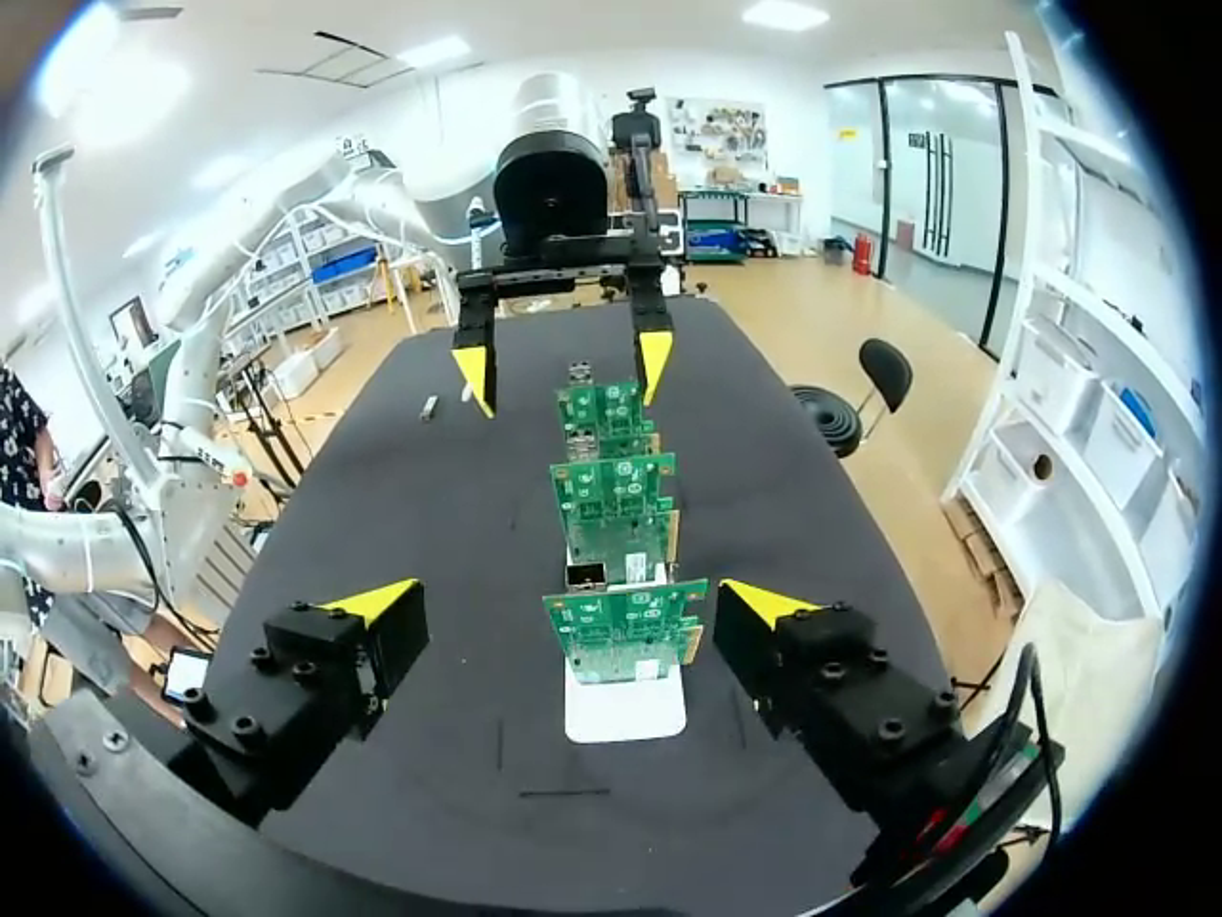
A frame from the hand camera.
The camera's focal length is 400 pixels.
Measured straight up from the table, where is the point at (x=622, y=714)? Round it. 0 cm.
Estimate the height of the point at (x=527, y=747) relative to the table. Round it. 0 cm.
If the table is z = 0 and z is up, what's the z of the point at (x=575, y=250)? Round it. 23 cm.
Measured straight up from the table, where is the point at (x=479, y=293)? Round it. 21 cm.
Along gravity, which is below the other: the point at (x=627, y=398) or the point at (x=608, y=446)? The point at (x=608, y=446).
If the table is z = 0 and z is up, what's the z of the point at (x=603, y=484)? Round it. 13 cm.
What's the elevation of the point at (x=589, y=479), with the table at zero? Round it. 13 cm.
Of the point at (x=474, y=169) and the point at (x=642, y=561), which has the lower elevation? The point at (x=642, y=561).
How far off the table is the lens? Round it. 28 cm.
